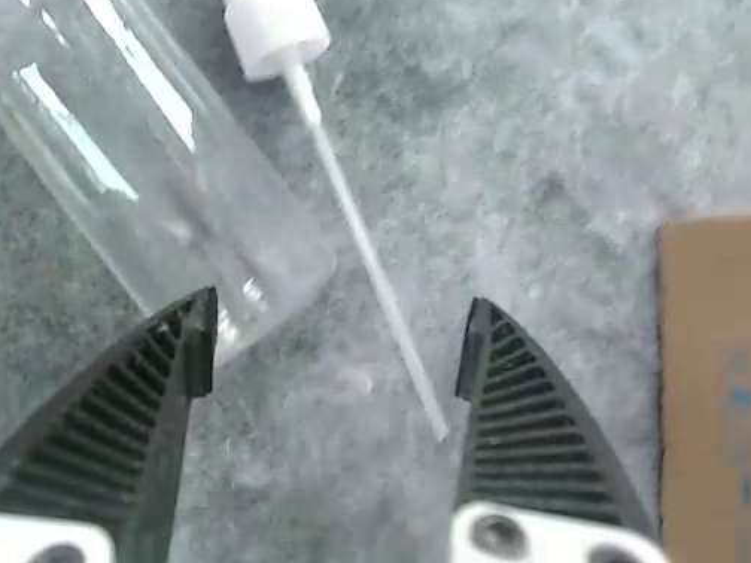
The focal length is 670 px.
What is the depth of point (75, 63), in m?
0.174
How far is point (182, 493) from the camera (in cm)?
16.7
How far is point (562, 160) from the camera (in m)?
0.205
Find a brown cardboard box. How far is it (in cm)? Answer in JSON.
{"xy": [707, 256], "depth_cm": 19.1}
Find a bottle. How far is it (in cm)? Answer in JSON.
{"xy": [121, 124], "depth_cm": 17.5}
